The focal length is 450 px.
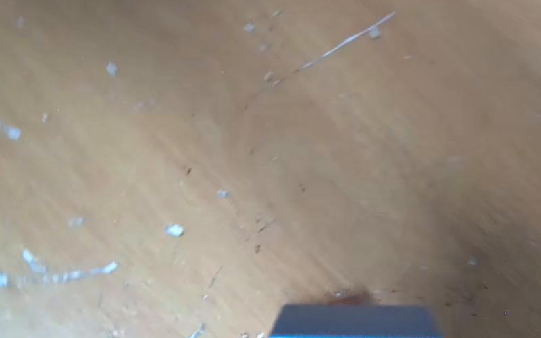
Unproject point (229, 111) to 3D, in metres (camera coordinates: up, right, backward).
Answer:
(0.024, -0.017, -0.215)

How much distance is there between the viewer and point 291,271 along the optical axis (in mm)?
201

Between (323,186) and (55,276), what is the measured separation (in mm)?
118

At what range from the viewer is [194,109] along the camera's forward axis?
215 mm

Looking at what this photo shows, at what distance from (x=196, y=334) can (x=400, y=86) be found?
0.467 feet

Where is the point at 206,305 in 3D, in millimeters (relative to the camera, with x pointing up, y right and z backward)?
(-55, -26, -197)

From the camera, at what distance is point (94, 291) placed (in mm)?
198

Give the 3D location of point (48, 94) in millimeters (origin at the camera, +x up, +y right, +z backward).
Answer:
(29, -94, -215)

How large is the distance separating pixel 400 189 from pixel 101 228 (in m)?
0.133

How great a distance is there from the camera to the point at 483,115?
0.218m

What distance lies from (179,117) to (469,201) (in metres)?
0.141

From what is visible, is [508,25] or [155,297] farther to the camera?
[508,25]

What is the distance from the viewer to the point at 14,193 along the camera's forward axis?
0.206 meters

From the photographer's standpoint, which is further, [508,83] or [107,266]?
[508,83]

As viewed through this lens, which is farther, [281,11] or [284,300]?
[281,11]

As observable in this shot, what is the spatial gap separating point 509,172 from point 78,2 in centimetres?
21.7

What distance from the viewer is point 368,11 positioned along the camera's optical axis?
228mm

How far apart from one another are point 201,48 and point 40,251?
0.107 meters

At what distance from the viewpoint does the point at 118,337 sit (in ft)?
0.639

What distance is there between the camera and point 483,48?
22.6 centimetres

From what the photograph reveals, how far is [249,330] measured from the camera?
0.641ft
